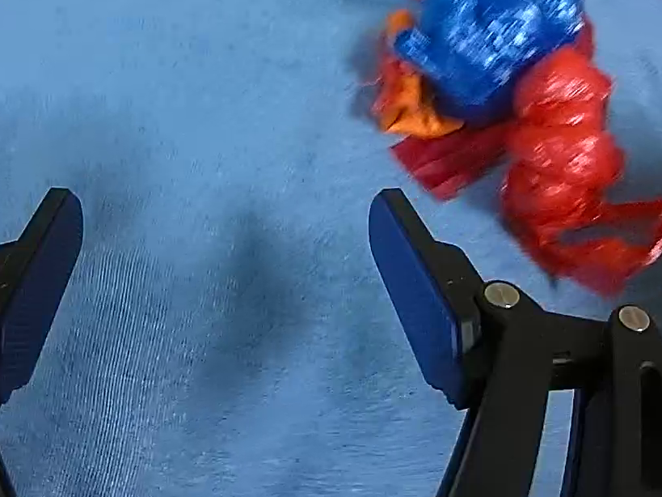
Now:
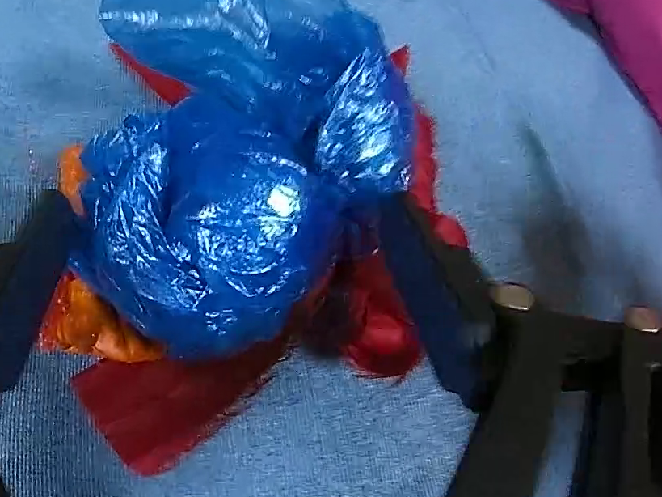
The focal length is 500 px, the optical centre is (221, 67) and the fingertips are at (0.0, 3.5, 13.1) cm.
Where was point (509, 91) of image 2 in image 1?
[639, 48]
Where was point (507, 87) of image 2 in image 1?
[638, 44]
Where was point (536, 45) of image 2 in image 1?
[656, 16]
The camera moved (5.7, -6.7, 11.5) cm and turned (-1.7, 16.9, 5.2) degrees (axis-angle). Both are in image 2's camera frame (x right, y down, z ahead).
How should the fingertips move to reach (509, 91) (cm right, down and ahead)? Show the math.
Same point in image 1: (639, 48)
Lens distortion: too large to triangulate
Estimated depth ≈ 23.9 cm
Right of the camera ≈ 15.7 cm
Down from the camera ≈ 1.3 cm
From the fingertips = (right, down, depth) - fingertips = (15.7, 1.3, 23.9) - (0.0, 3.5, 13.1) = (15.7, -2.2, 10.8) cm
Between the fingers? no
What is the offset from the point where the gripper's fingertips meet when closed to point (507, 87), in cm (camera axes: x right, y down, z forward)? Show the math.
Same point in image 1: (638, 44)
Lens distortion: too large to triangulate
Estimated depth ≈ 24.2 cm
Right of the camera ≈ 15.7 cm
Down from the camera ≈ 1.1 cm
From the fingertips = (right, down, depth) - fingertips = (15.7, 1.1, 24.2) - (0.0, 3.5, 13.1) = (15.7, -2.4, 11.1) cm
Between the fingers? no
